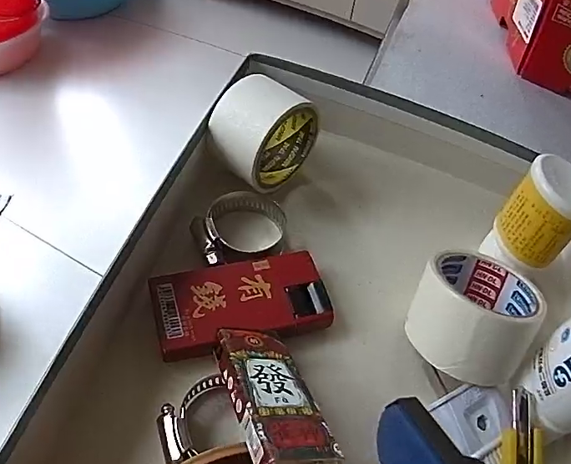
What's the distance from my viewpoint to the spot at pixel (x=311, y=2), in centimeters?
It's roughly 135.7 centimeters from the lens.
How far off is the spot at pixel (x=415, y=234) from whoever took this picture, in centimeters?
Its depth is about 24.7 centimeters.
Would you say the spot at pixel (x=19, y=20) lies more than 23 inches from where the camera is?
Yes.
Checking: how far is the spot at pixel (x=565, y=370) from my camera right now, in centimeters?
Close to 15.9 centimeters.
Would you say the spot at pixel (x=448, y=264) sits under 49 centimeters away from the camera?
Yes.
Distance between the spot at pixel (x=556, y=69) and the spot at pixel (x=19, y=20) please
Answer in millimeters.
Around 1166 millimeters.
